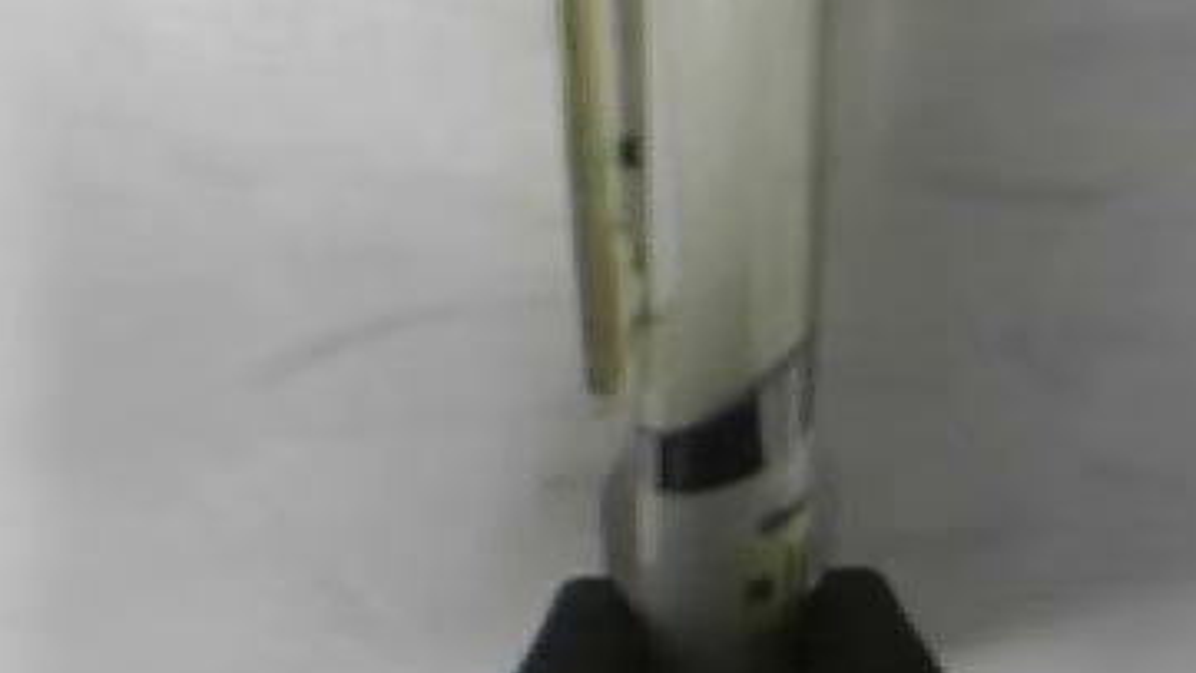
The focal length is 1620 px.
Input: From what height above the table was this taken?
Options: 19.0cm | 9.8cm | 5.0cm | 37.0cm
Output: 9.8cm
